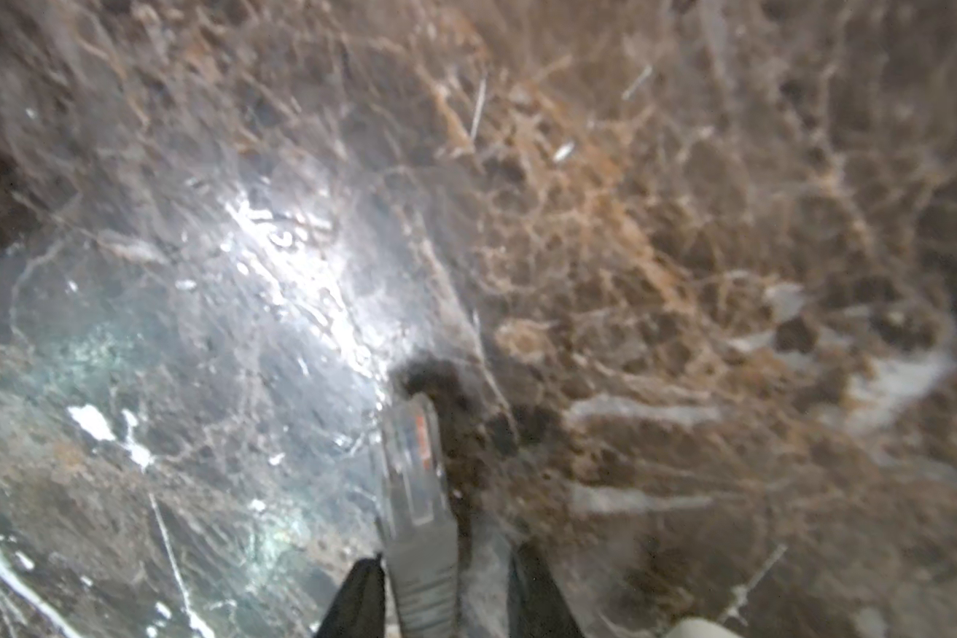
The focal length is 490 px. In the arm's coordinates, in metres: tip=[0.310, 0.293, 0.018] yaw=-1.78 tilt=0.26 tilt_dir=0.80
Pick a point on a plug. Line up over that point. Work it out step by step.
Plug: pixel (412, 468)
Where the gripper would land: (442, 582)
Gap right in the picture ≈ -0.004 m
Gap up in the picture ≈ 0.028 m
Picture right, in the arm's axes = (cos(yaw), sin(yaw)) = (cos(-1.78), sin(-1.78)) = (-0.208, -0.978)
Picture up, in the arm's axes = (-sin(yaw), cos(yaw)) = (0.978, -0.208)
Move = gap right × picture right + gap up × picture up = -0.004 × (-0.208, -0.978) + 0.028 × (0.978, -0.208) = (0.028, -0.002) m
Goal = tip + move = (0.310, 0.293) + (0.028, -0.002) = (0.338, 0.291) m
Length of the move = √(0.028² + (-0.002)²) = 0.028 m
Lined up before moving (within 0.02 m)? 0.028 ≥ 0.02, so no
